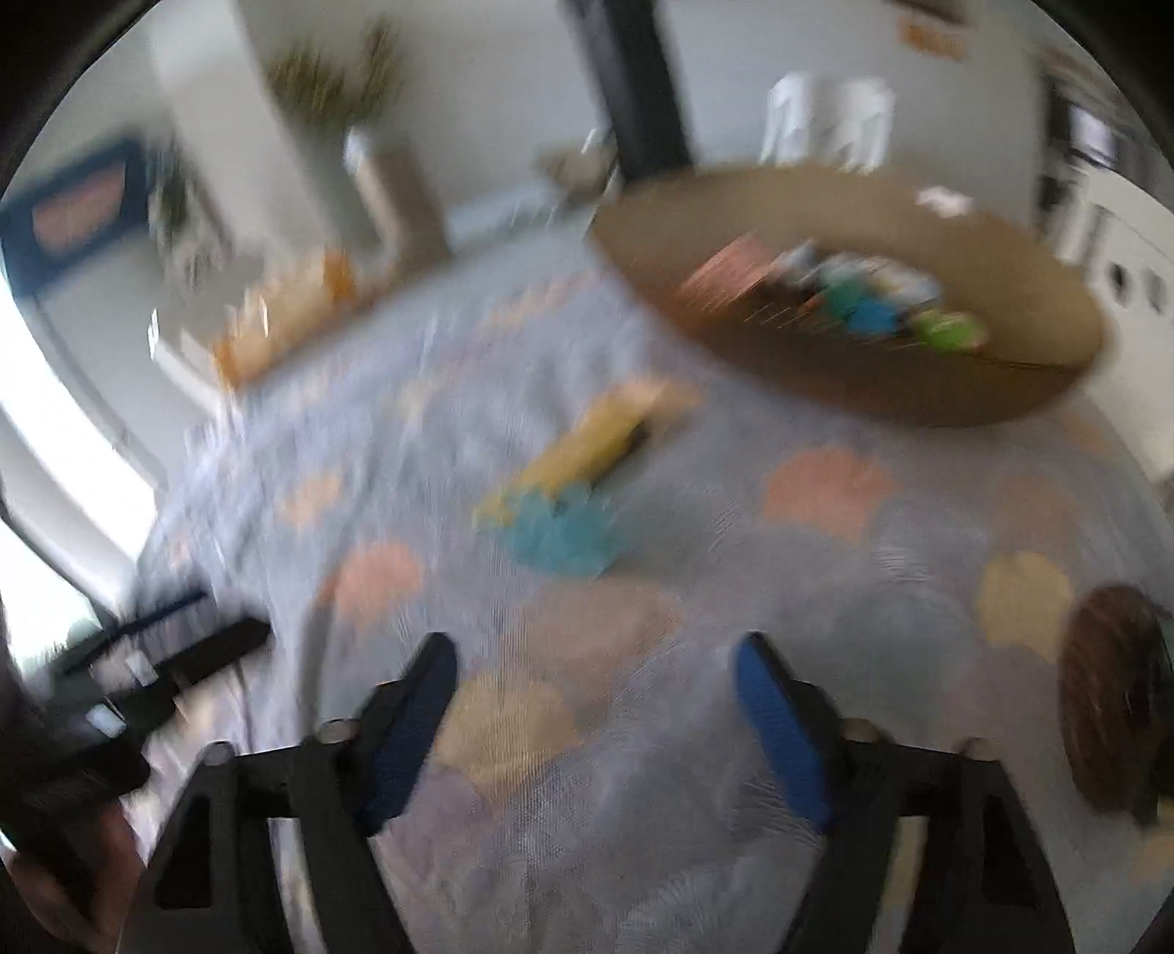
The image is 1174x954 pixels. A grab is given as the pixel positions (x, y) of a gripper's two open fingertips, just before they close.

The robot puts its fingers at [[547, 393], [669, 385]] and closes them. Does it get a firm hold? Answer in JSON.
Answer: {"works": false, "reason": "misses"}

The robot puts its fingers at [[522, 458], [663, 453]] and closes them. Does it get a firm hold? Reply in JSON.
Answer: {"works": true}

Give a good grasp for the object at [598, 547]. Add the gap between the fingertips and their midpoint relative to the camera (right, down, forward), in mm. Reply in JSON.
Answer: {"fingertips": [[488, 554], [648, 410]], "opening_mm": 90, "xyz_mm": [-7, -18, 176]}

